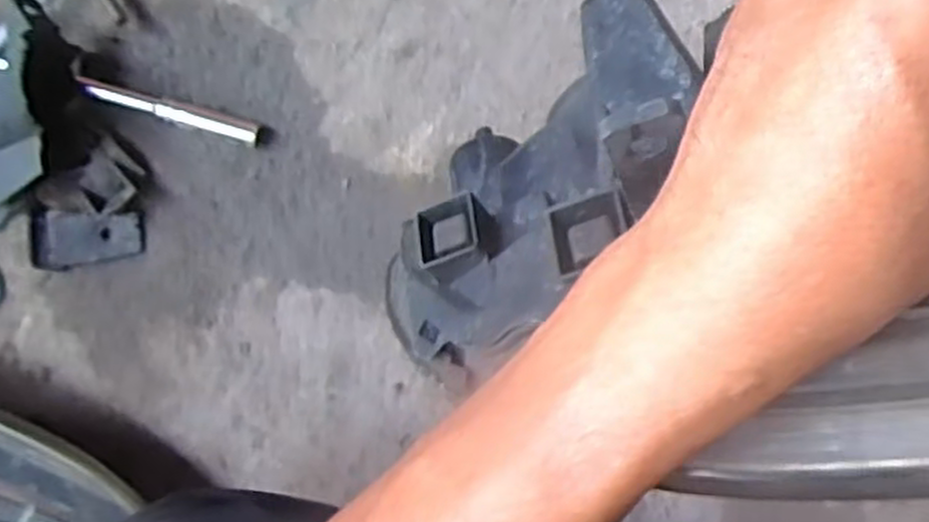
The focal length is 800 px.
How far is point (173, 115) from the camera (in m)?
0.530
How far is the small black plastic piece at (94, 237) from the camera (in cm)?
53.3
